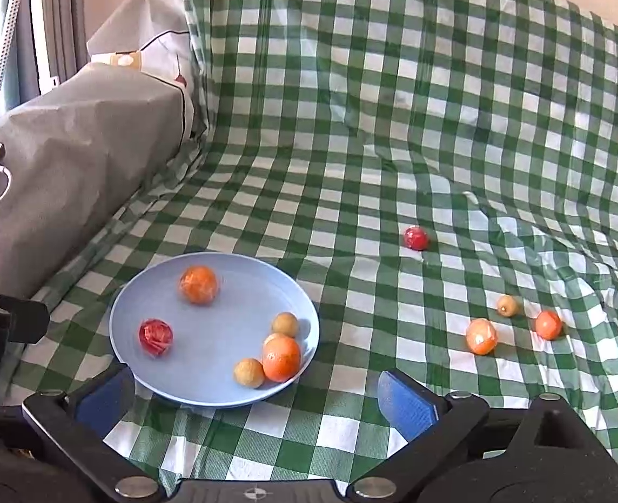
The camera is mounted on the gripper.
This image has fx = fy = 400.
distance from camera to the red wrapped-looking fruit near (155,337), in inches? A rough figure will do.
13 inches

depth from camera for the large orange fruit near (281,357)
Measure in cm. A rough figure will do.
32 centimetres

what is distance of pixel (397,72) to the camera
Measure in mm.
661 millimetres

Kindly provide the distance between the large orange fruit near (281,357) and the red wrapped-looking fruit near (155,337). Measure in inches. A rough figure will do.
4 inches

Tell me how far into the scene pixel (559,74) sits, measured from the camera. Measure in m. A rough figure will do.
0.61 metres

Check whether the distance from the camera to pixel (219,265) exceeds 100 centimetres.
No

